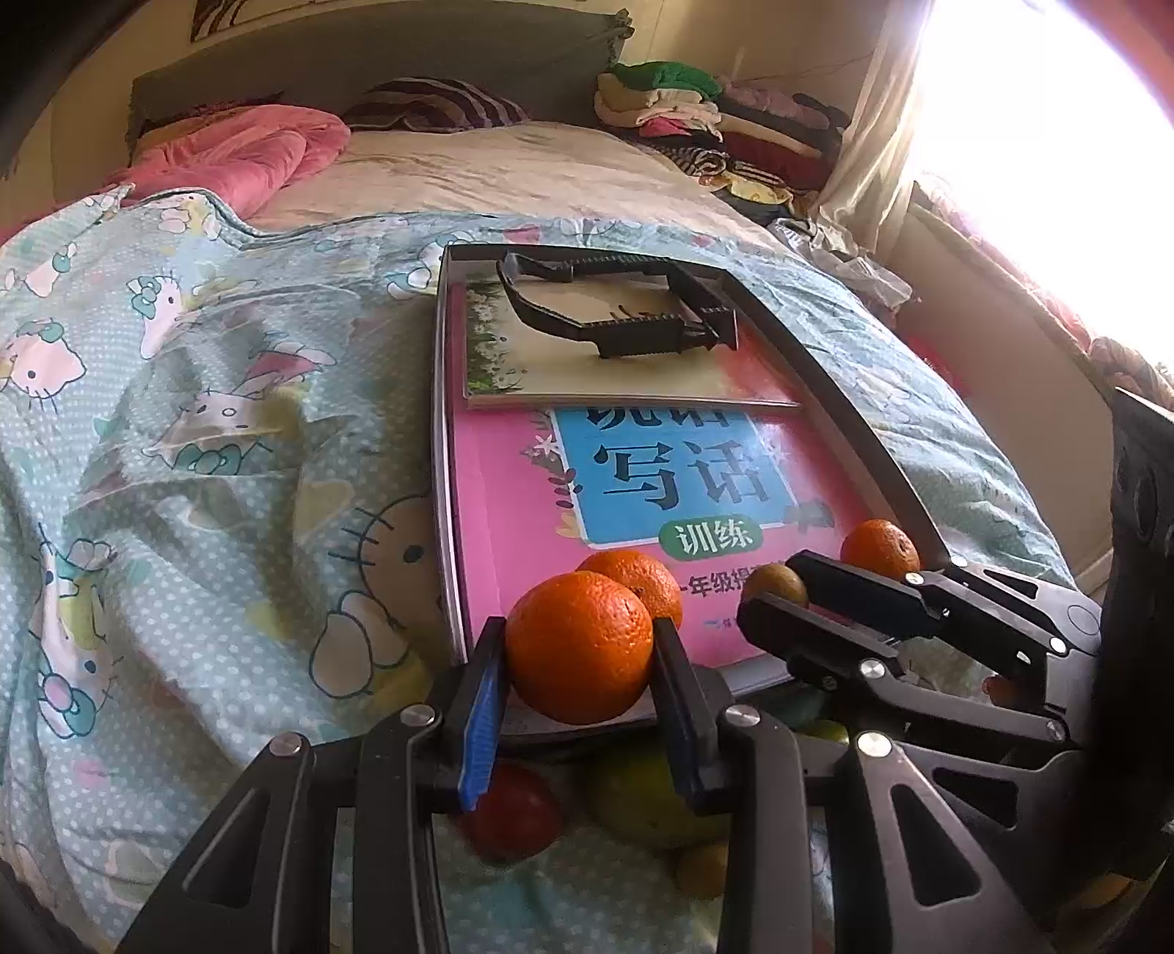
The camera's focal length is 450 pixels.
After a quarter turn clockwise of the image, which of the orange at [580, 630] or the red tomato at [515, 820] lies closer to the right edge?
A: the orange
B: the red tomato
A: the orange
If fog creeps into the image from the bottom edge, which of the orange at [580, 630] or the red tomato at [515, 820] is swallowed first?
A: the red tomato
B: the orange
A: the red tomato
